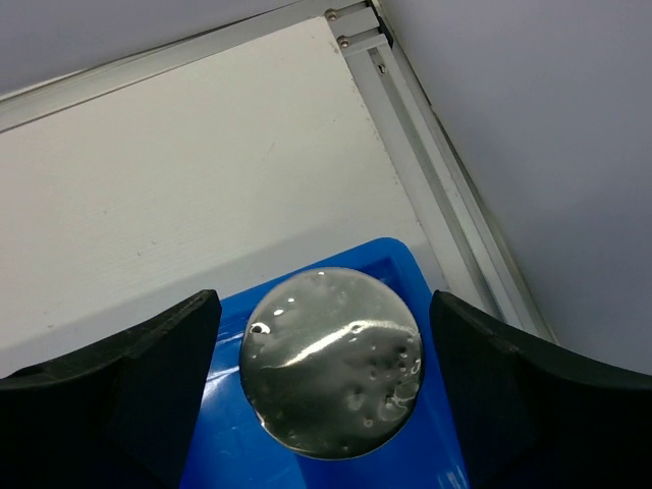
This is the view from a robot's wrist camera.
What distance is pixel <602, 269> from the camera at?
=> ~22.0 cm
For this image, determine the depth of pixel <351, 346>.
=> ~12.0 cm
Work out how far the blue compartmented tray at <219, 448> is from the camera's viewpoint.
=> ~25.5 cm
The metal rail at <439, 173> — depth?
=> ~31.3 cm
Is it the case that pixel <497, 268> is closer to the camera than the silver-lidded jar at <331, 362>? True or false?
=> false
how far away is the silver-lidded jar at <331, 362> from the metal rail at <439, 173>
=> ~23.1 cm
